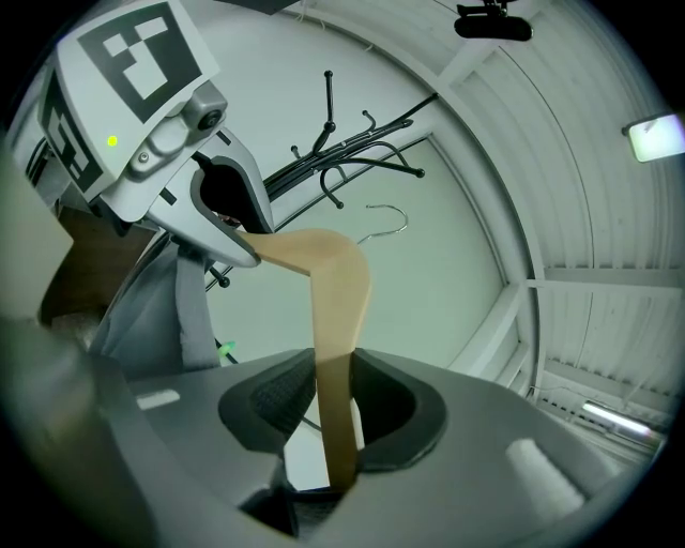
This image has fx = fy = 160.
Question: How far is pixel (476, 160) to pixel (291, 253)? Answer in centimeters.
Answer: 158.7 centimeters

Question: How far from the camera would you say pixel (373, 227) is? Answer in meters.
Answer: 0.928 meters

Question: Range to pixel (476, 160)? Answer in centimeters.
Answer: 89.5 centimeters

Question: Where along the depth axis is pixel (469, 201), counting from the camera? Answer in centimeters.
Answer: 111.4 centimeters

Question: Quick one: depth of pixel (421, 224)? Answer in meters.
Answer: 1.001 meters

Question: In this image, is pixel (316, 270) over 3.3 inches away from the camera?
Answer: yes

